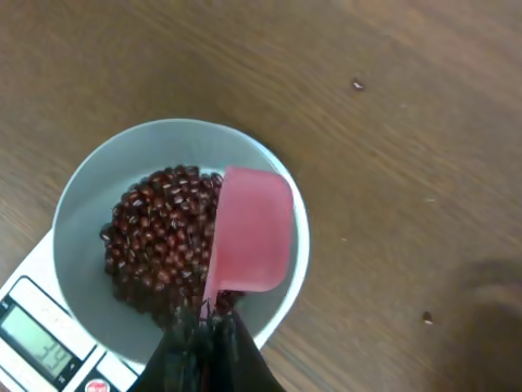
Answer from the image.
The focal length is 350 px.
Want the bowl at (171, 142) closer to the image centre? Push it from which side, left or right? Return JSON.

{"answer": "left"}

Of left or right, which half of the picture lacks the part of the scale at (32, 344)? Return JSON.

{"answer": "right"}

